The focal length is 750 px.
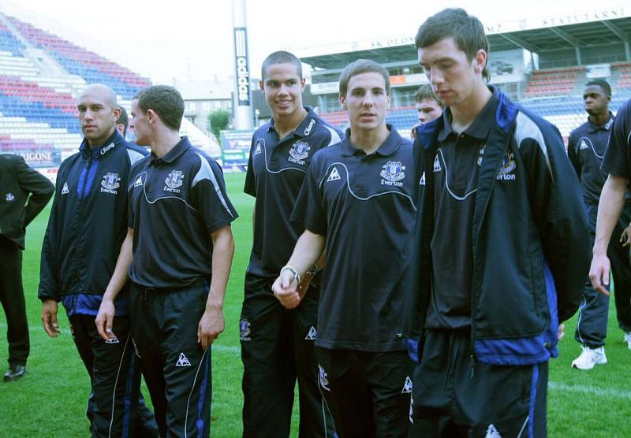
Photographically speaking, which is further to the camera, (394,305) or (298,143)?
(298,143)

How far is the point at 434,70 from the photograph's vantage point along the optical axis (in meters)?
2.50

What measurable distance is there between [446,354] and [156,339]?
1.93 m

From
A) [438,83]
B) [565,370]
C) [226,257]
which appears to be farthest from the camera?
[565,370]

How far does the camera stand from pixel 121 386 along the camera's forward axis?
4.40 m

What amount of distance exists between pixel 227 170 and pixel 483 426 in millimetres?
47290

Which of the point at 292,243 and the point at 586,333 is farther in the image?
the point at 586,333

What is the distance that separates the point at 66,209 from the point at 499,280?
3.06 meters

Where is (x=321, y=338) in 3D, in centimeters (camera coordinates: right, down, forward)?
(3, 55, 348)

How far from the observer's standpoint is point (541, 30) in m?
50.1

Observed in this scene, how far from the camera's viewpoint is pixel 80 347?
4.66 metres

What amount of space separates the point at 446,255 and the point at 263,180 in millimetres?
1804

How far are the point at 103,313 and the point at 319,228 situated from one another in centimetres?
146

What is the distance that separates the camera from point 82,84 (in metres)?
51.6

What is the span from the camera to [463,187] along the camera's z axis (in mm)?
2559

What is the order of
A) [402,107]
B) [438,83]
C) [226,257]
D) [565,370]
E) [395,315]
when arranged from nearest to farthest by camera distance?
1. [438,83]
2. [395,315]
3. [226,257]
4. [565,370]
5. [402,107]

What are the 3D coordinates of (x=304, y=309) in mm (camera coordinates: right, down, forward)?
(-61, 485, 4039)

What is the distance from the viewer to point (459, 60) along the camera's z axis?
2.47m

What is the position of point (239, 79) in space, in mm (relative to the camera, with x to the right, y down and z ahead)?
(-5830, -10663, 57562)

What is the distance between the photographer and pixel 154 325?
13.3 ft

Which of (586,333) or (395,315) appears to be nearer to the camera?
(395,315)

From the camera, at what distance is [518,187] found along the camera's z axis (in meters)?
2.46

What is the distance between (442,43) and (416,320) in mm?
983
